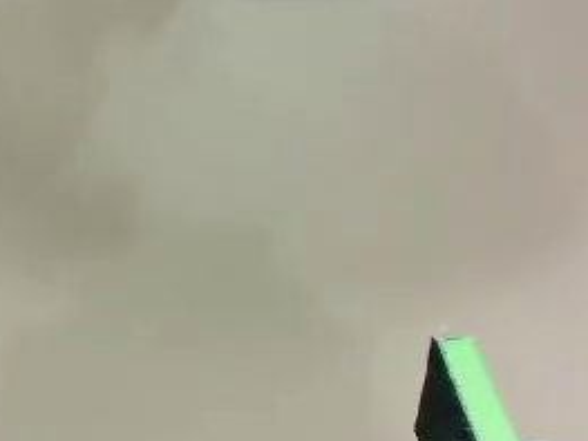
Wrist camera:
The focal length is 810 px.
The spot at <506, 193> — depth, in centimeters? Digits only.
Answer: 48.2
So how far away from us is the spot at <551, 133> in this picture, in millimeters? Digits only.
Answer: 529
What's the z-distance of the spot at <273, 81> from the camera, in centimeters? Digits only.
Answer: 48.7
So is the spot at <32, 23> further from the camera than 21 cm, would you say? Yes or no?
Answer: yes
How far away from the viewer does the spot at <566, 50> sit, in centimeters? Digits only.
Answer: 59.6
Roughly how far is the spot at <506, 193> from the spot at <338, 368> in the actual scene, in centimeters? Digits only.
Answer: 17.0
